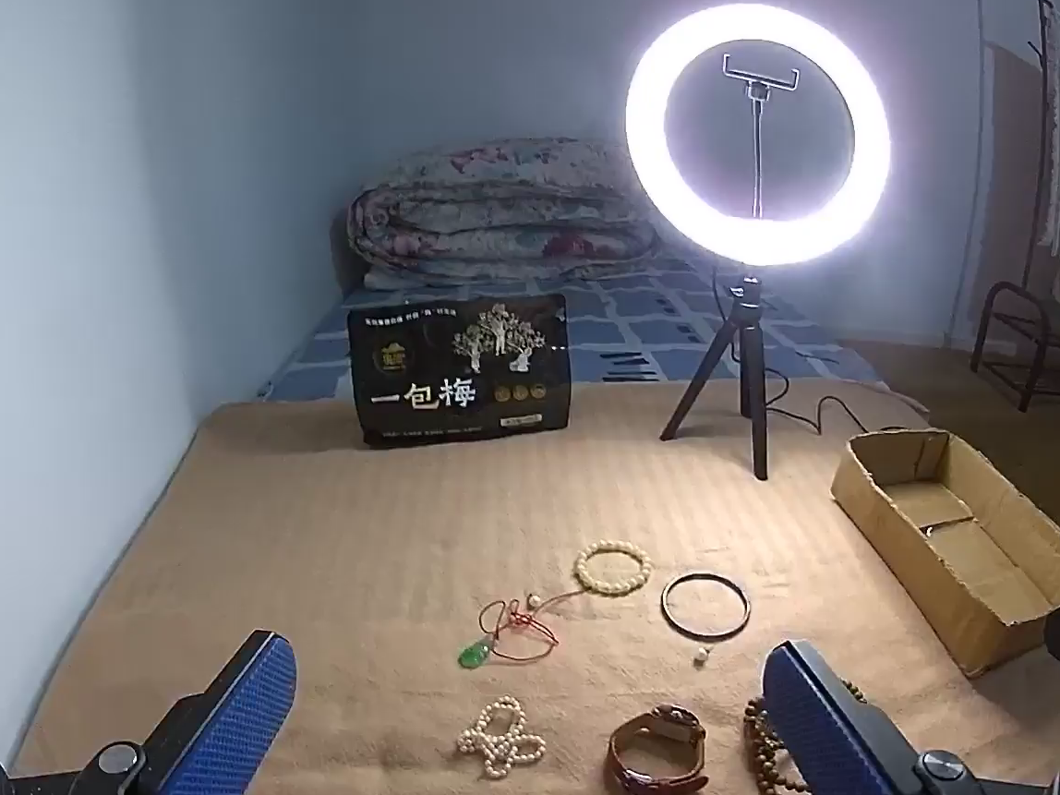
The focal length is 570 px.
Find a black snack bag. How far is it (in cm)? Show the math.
Position in the image: (462, 369)
Edges: (351, 378), (570, 359)
Apparent size = sqrt((570 - 351)**2 + (378 - 359)**2) = 220 px
Real size ~ 23.5 cm
Distance = focal length * real size / apparent size = 570 * 23.5 / 220 = 60.9 cm
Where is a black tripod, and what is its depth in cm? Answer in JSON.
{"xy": [750, 343], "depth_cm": 53.2}
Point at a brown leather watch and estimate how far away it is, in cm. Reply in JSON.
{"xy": [656, 752], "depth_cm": 31.0}
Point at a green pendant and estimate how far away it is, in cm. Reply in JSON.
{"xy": [511, 629], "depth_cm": 40.1}
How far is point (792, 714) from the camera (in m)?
0.09
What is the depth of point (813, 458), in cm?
57.7
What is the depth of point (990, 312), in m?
1.45
